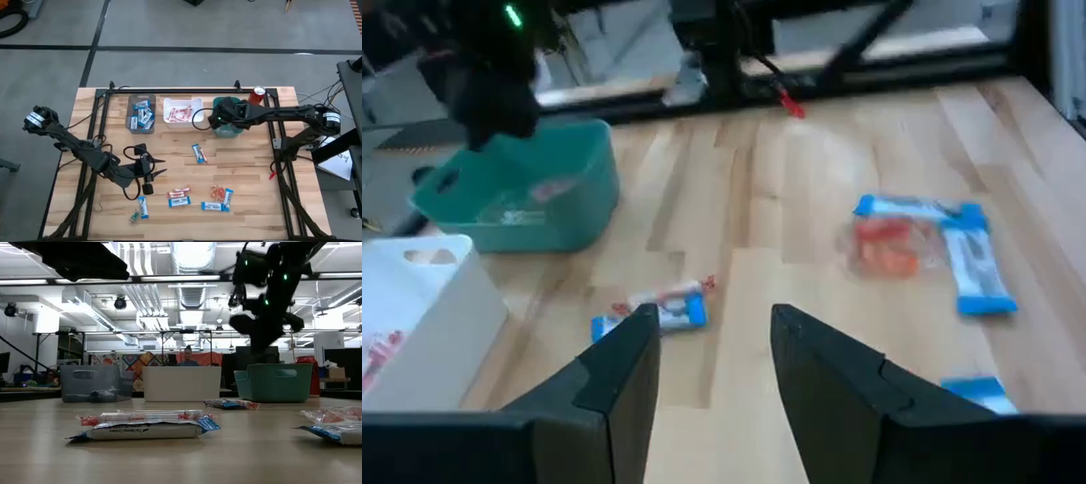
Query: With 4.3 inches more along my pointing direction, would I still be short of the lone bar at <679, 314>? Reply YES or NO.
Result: YES.
